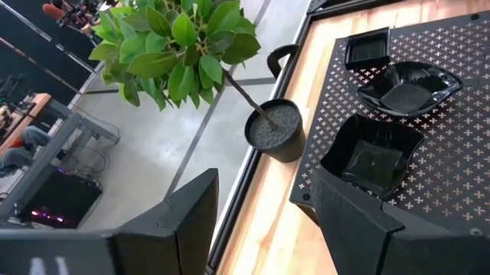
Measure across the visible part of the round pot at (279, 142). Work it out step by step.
True size ≈ 11.8 cm
Edge pixels: (266, 152), (292, 101)
Apparent size = √((292 - 266)² + (152 - 101)²) = 57 px
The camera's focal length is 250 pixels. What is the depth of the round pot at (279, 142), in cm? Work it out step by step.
Distance from the camera = focal length × true size / apparent size = 250 × 11.8 / 57 = 51.8 cm
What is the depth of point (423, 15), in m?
0.561
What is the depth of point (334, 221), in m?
0.085
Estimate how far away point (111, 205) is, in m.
2.291
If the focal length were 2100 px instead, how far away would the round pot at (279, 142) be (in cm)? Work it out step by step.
Distance from the camera = focal length × true size / apparent size = 2100 × 11.8 / 57 = 434.7 cm
